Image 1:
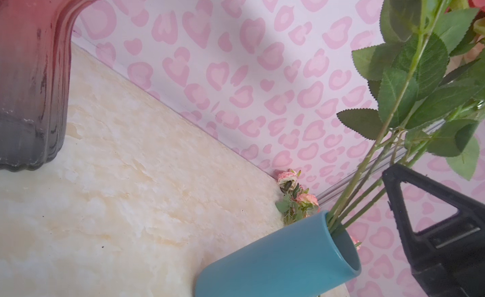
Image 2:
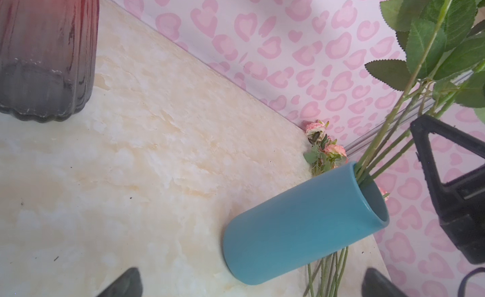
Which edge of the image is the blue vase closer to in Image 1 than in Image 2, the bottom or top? bottom
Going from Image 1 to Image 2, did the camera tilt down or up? down
